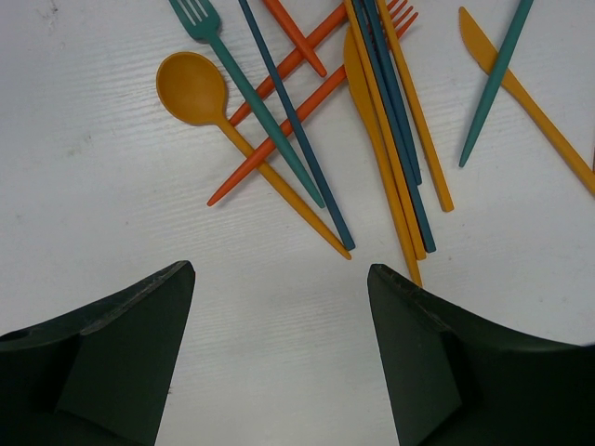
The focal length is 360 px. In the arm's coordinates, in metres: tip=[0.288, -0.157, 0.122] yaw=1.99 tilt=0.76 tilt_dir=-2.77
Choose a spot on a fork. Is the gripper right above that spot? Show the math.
Fork: pixel (199, 18)
Spot straight below the gripper: (279, 234)
Gap right in the image ≈ -0.051 m
Gap up in the image ≈ 0.141 m
Image right, in the arm's axes = (cos(yaw), sin(yaw)) = (cos(1.99), sin(1.99)) = (-0.407, 0.913)
Image up, in the arm's axes = (-sin(yaw), cos(yaw)) = (-0.913, -0.407)
Move = gap right × image right + gap up × image up = -0.051 × (-0.407, 0.913) + 0.141 × (-0.913, -0.407) = (-0.108, -0.104) m
Goal = tip + move = (0.288, -0.157) + (-0.108, -0.104) = (0.180, -0.261) m
Length of the move = √((-0.108)² + (-0.104)²) = 0.150 m
Lined up (within 0.02 m)? 0.150 ≥ 0.02, so no
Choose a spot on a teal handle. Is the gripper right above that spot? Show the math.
Teal handle: pixel (265, 118)
Spot straight below the gripper: (279, 234)
Gap right in the image ≈ -0.009 m
Gap up in the image ≈ 0.076 m
Image right, in the arm's axes = (cos(yaw), sin(yaw)) = (cos(1.99), sin(1.99)) = (-0.407, 0.913)
Image up, in the arm's axes = (-sin(yaw), cos(yaw)) = (-0.913, -0.407)
Move = gap right × image right + gap up × image up = -0.009 × (-0.407, 0.913) + 0.076 × (-0.913, -0.407) = (-0.066, -0.039) m
Goal = tip + move = (0.288, -0.157) + (-0.066, -0.039) = (0.222, -0.196) m
Length of the move = √((-0.066)² + (-0.039)²) = 0.077 m
Lined up (within 0.02 m)? 0.077 ≥ 0.02, so no
